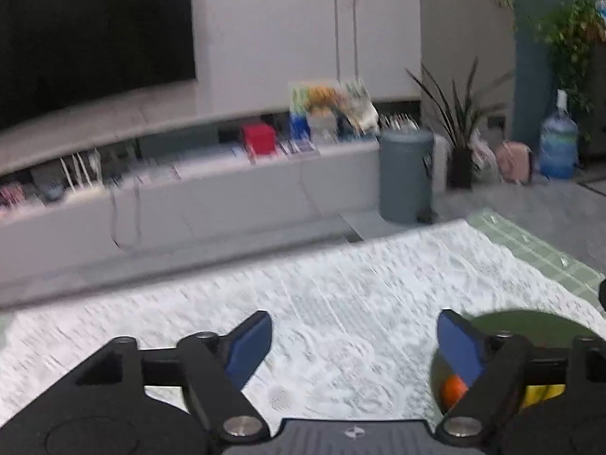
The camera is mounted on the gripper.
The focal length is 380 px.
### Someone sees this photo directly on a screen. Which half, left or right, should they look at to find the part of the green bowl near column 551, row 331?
right

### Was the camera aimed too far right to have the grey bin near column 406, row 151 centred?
no

